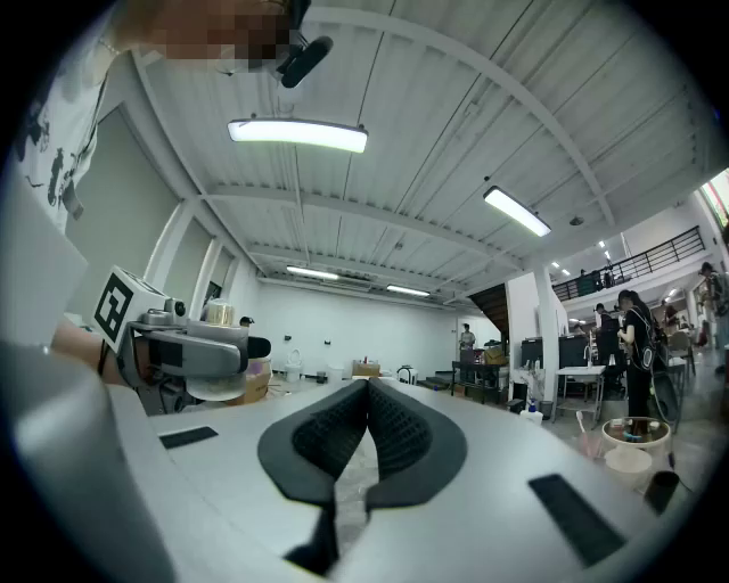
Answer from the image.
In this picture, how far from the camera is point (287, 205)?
~2.22 metres.
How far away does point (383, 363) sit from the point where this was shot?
~5.35 metres.
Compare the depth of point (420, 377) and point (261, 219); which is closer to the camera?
Point (261, 219).
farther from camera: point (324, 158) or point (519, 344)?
Point (519, 344).
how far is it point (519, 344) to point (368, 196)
~4.37 metres.
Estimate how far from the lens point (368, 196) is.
~2.22 metres.
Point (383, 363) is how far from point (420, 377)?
~1.50 metres.
